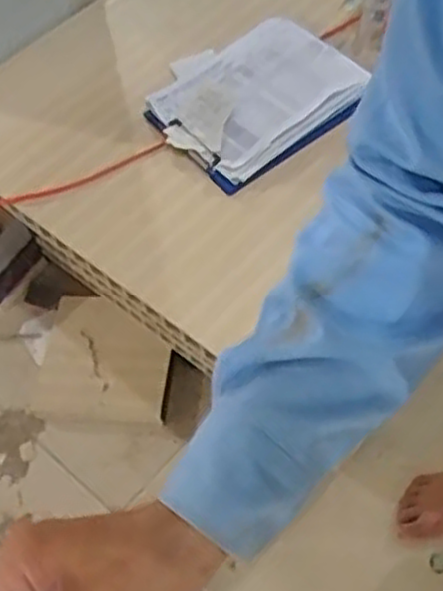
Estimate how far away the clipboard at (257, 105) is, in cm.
118.9
